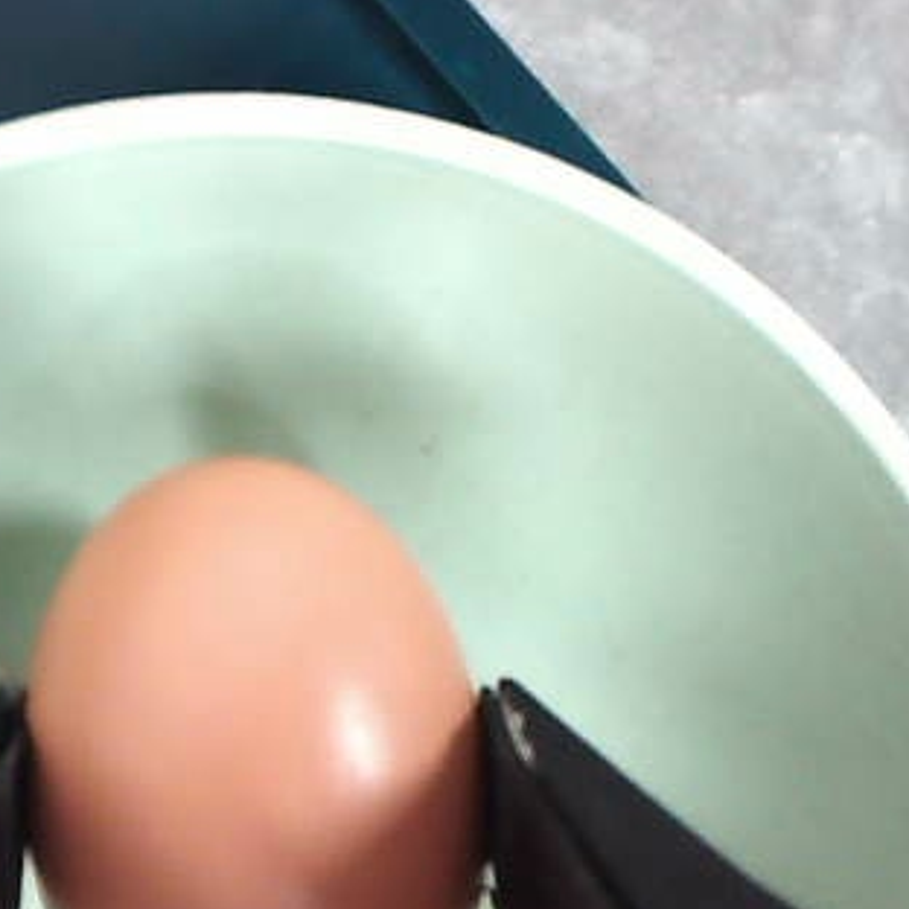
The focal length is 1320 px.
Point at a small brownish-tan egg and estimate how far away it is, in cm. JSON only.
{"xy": [254, 744], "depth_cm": 11.0}
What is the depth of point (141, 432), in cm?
15.1
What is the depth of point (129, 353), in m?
0.141
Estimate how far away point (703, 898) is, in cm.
8.7
